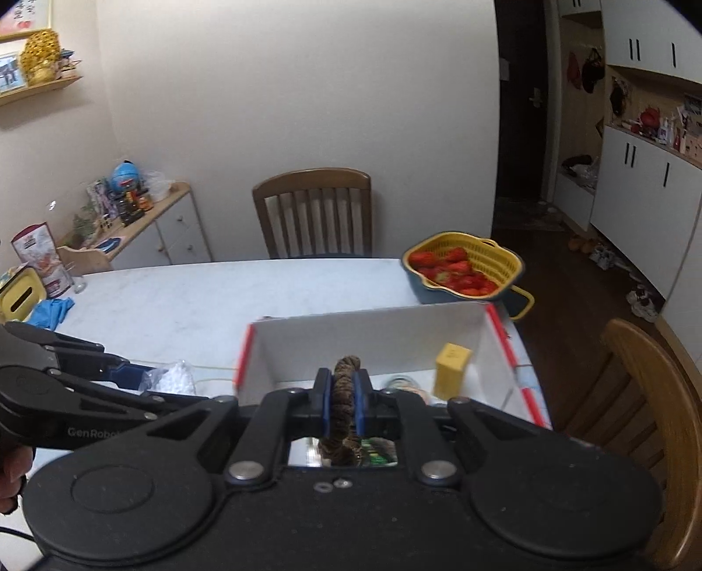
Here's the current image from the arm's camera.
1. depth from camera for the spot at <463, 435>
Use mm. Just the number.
77
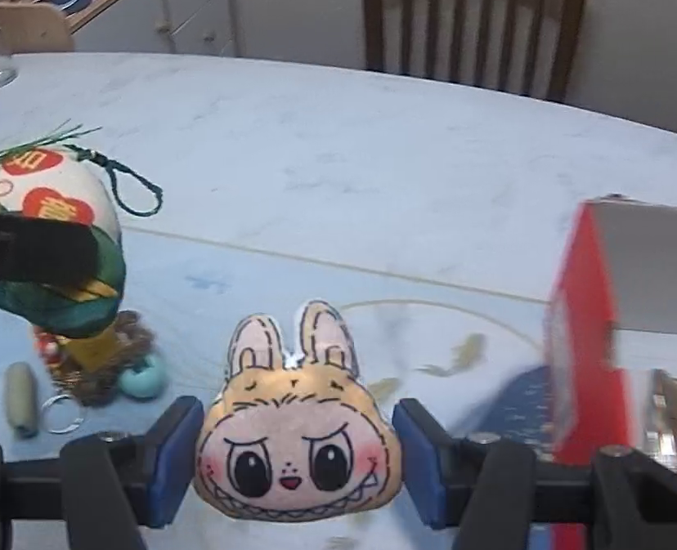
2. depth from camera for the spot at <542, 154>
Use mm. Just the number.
559
